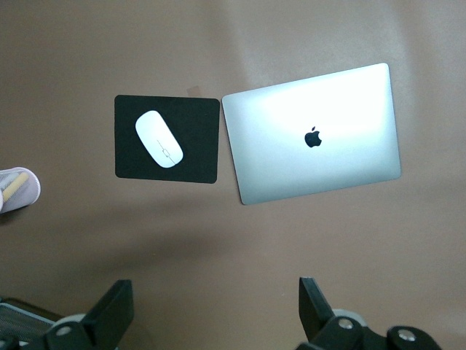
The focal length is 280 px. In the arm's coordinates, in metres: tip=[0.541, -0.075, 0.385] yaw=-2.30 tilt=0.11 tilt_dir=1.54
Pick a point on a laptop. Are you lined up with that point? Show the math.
Laptop: pixel (317, 134)
Where the gripper would land: (246, 178)
Error right in the image ≈ 0.133 m
Error up in the image ≈ 0.082 m
Image right, in the arm's axes = (cos(yaw), sin(yaw)) = (cos(-2.30), sin(-2.30)) = (-0.666, -0.746)
Image up, in the arm's axes = (-sin(yaw), cos(yaw)) = (0.746, -0.666)
Move = error right × image right + error up × image up = 0.133 × (-0.666, -0.746) + 0.082 × (0.746, -0.666) = (-0.027, -0.154) m
Target = tip + move = (0.541, -0.075) + (-0.027, -0.154) = (0.514, -0.229) m
Distance to move = √((-0.027)² + (-0.154)²) = 0.156 m
Lined up (within 0.02 m)? 0.156 ≥ 0.02, so no
